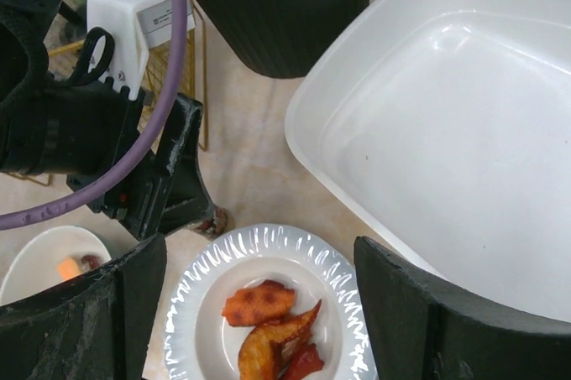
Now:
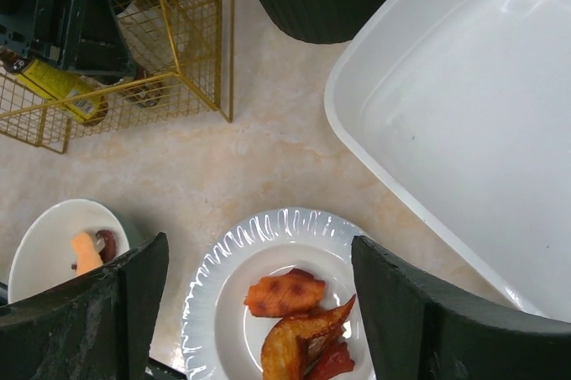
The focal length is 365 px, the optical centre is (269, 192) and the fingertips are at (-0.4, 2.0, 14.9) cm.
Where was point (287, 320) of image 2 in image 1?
[261, 327]
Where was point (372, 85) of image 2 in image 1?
[329, 113]
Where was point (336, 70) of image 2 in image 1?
[295, 99]
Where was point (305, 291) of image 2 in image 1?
[276, 299]
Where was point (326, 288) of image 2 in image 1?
[295, 295]
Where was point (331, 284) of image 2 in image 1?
[300, 292]
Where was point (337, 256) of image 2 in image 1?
[304, 266]
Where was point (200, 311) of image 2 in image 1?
[181, 324]
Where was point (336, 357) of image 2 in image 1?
[306, 357]
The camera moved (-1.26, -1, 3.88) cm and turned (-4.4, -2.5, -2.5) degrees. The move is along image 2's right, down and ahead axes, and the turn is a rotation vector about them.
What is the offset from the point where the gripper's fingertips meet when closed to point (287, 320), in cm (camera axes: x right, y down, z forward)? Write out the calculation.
Match in image 1: (261, 327)
Lens distortion: small
With the camera's turn undone = (261, 327) rotated by (4.4, 2.5, 2.5) degrees = (272, 296)
Disparity in y = 296 - 320 = -24 px
Pixels from centre = 296 - 192 = 104 px
Depth = (focal length * move down - pixels from centre * move ahead) / disparity = (365 * (-1) - 104 * 3.88) / (-24) = (-365 - 403.52) / (-24) = -768.52 / (-24) = 32.0 cm
Right of the camera = (x - centre x) * depth / focal length = (287 - 269) * 32.0 / 365 = 1.6 cm
Down from the camera = (y - centre y) * depth / focal length = (320 - 192) * 32.0 / 365 = 11.2 cm
Offset = (right, down, depth) - fingertips = (1.6, 11.2, 32.0) - (-0.4, 2.0, 14.9) = (2.0, 9.2, 17.1) cm
Between the fingers? no
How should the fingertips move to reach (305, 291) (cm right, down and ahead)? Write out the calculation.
Match in image 1: (276, 299)
Lens distortion: small
With the camera's turn undone = (276, 299) rotated by (4.4, 2.5, 2.5) degrees = (288, 270)
Disparity in y = 270 - 291 = -21 px
Pixels from centre = 270 - 192 = 78 px
Depth = (focal length * move down - pixels from centre * move ahead) / disparity = (365 * (-1) - 78 * 3.88) / (-21) = (-365 - 302.64) / (-21) = -667.64 / (-21) = 31.8 cm
Right of the camera = (x - centre x) * depth / focal length = (305 - 269) * 31.8 / 365 = 3.1 cm
Down from the camera = (y - centre y) * depth / focal length = (291 - 192) * 31.8 / 365 = 8.6 cm
Offset = (right, down, depth) - fingertips = (3.1, 8.6, 31.8) - (-0.4, 2.0, 14.9) = (3.5, 6.6, 16.9) cm
Between the fingers? no
